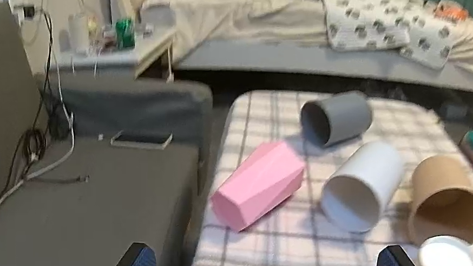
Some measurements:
Input: If this photo is mirrored horizontally, which side of the phone at 125,139 will the plain white cup at 357,195 be on, left or right?
[A] left
[B] right
Output: A
Input: A person stands opposite the camera, facing it. Is 'reach right from the plain white cup at 357,195' the right advice for getting the phone at 125,139?
[A] yes
[B] no
Output: A
Input: Would `dist(the brown cup at 447,205) > dist(the phone at 125,139)` evaluate to true, with dist measured from the camera?
[A] no
[B] yes
Output: A
Input: Would the test x > width / 2 evaluate to true for the brown cup at 447,205?
[A] yes
[B] no
Output: A
